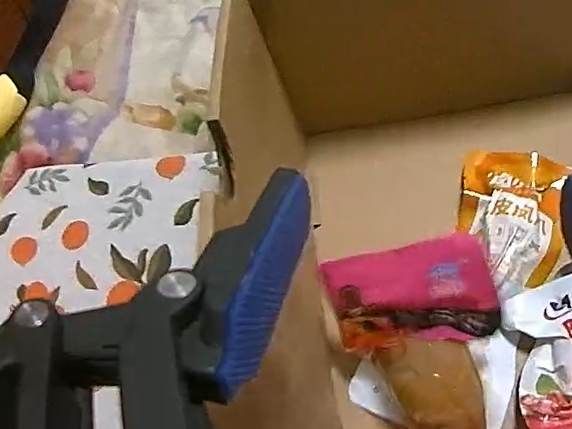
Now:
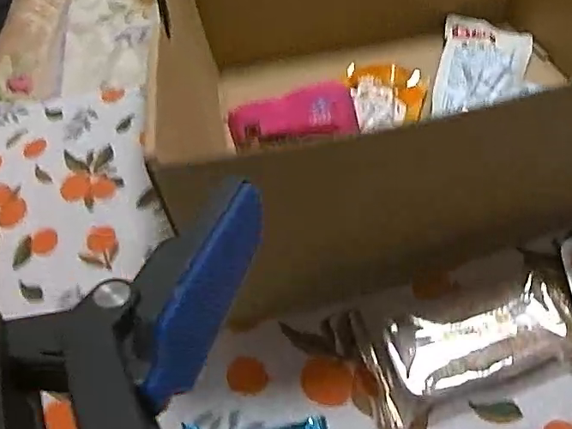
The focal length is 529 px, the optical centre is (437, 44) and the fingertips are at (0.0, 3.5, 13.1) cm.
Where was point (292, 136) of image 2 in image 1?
[408, 312]
